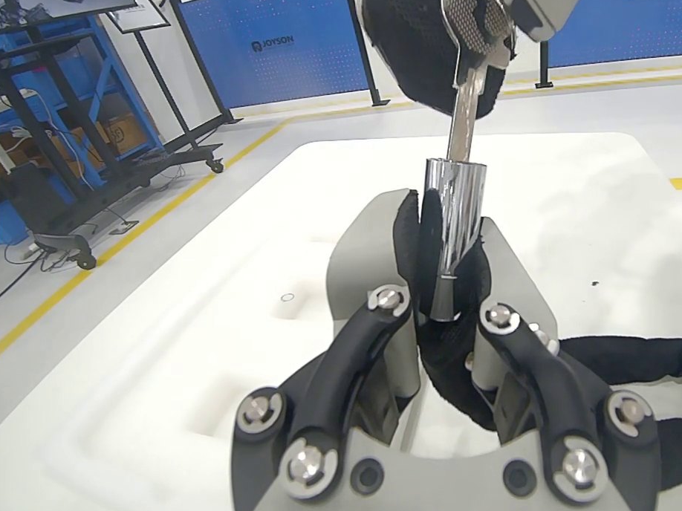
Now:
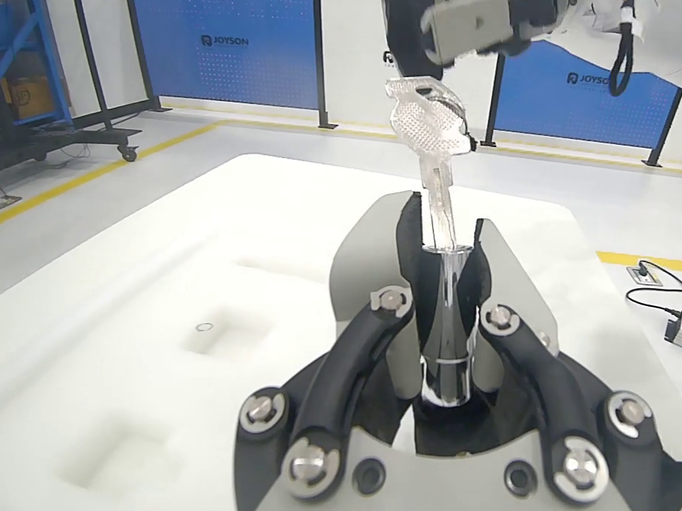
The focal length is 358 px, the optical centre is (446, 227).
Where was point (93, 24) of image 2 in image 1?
[158, 55]
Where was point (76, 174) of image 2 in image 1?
[178, 192]
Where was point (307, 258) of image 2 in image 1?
hidden
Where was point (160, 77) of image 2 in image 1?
[226, 91]
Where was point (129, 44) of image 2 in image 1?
[193, 66]
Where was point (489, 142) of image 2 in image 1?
[544, 83]
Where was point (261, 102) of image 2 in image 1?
[317, 93]
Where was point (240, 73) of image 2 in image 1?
[293, 71]
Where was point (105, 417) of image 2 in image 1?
[219, 377]
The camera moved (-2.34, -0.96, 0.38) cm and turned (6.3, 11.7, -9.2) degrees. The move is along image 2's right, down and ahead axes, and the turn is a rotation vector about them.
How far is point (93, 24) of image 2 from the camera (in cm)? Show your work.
Same point in image 1: (158, 55)
Lens distortion: too large to triangulate
Depth: about 234.6 cm
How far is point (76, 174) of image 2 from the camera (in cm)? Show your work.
Same point in image 1: (178, 192)
Lens distortion: too large to triangulate
Depth: about 181.9 cm
